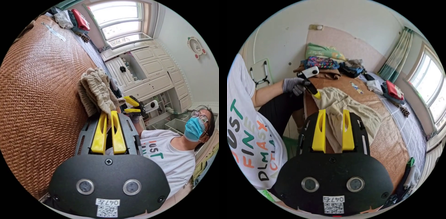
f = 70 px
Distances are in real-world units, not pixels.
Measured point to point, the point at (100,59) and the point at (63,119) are 236.7 centimeters apart.
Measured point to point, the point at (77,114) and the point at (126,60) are 280.1 centimeters apart.
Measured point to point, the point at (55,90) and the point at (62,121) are 6.0 centimeters apart.
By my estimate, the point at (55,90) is 9.8 centimeters from the camera.
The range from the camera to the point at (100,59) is 178.6 centimeters.
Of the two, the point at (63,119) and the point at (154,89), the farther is the point at (154,89).
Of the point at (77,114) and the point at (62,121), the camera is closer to the point at (62,121).
